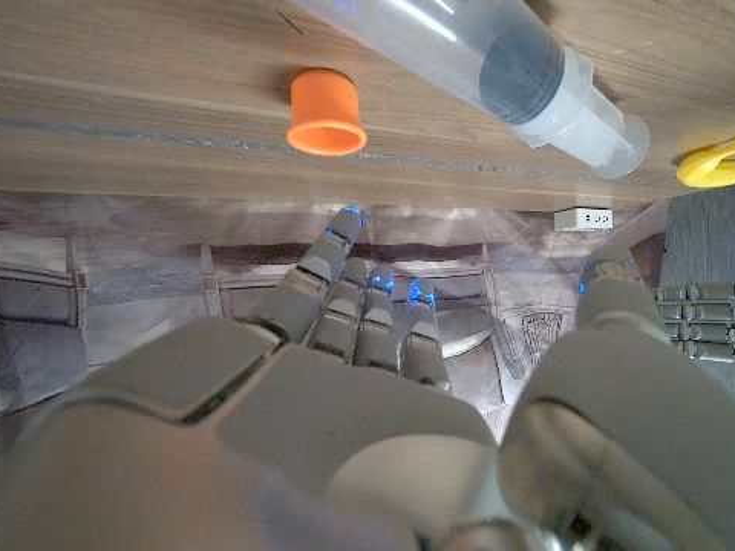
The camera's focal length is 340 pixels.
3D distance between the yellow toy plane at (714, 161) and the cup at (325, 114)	521 mm
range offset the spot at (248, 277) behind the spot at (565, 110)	416 mm
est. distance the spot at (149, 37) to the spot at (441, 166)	339 mm
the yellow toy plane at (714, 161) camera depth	403 mm
